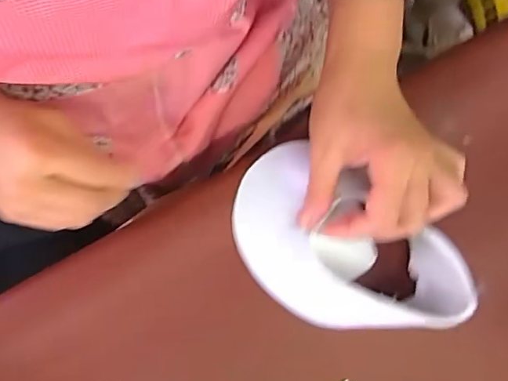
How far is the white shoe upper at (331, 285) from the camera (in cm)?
36.2
